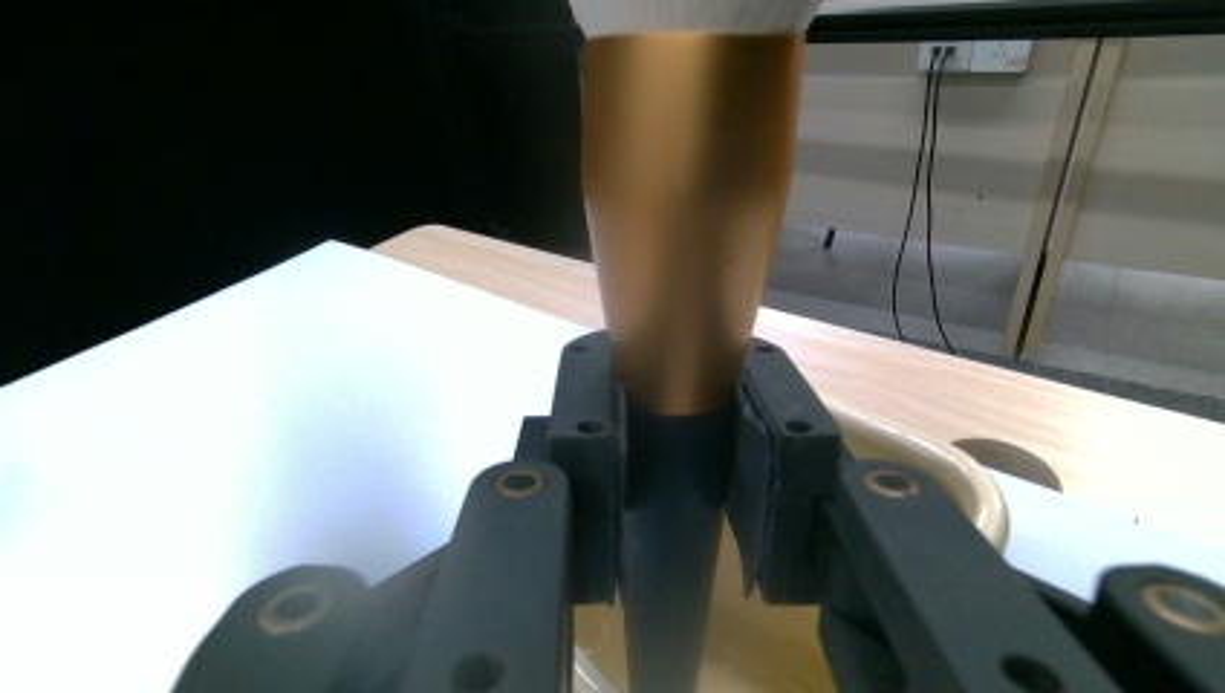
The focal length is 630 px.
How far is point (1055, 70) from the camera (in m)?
1.03
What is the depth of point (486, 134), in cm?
138.6
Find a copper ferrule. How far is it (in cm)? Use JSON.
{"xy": [691, 93], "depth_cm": 6.8}
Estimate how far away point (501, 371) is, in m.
0.36
